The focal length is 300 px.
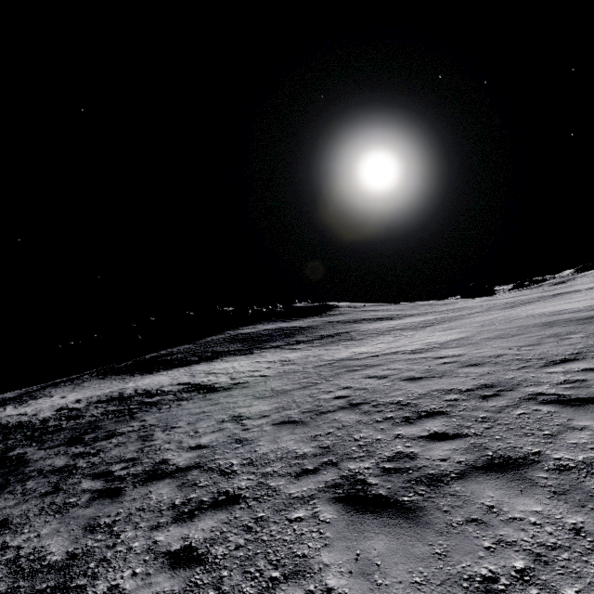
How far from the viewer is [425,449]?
467 centimetres

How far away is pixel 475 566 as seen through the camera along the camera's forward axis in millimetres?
2574

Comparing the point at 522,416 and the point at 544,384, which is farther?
the point at 544,384

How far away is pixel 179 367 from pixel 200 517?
108ft

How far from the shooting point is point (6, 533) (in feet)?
19.0

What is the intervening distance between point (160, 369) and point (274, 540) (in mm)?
35420

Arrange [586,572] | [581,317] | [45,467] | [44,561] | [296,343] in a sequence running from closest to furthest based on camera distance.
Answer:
1. [586,572]
2. [44,561]
3. [45,467]
4. [581,317]
5. [296,343]

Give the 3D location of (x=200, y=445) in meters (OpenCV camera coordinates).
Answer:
(-2.50, 3.85, 7.72)

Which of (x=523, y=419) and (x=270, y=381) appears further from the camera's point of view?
(x=270, y=381)

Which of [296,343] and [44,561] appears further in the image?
[296,343]

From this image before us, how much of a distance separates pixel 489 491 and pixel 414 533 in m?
1.07

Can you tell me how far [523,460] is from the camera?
3803 mm

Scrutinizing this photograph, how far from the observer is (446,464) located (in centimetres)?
414

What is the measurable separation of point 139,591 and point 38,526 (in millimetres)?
4117

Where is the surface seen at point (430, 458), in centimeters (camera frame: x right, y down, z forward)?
(197, 239, 438)

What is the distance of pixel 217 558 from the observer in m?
3.50

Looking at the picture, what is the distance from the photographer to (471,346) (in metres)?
12.1

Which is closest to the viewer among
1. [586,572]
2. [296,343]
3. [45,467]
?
[586,572]

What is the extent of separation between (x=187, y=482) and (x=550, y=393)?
714cm

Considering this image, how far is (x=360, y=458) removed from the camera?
16.2ft

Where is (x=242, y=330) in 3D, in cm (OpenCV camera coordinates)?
(-1069, 667, 5847)

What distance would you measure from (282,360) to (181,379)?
8126 mm

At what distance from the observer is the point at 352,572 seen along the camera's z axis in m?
2.82
